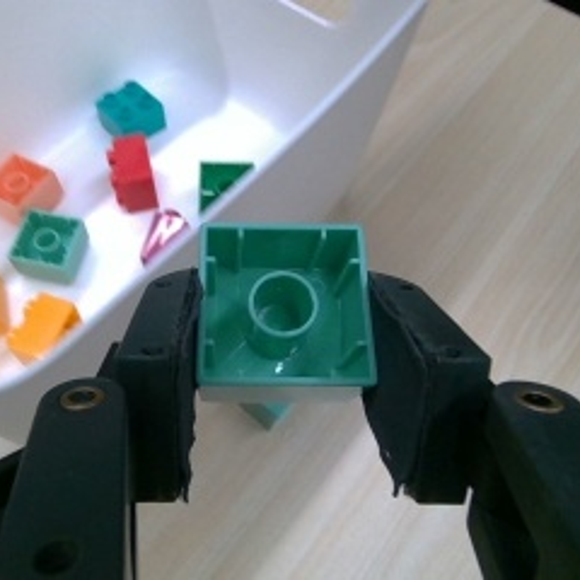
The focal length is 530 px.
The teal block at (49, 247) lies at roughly 11 inches from the camera.
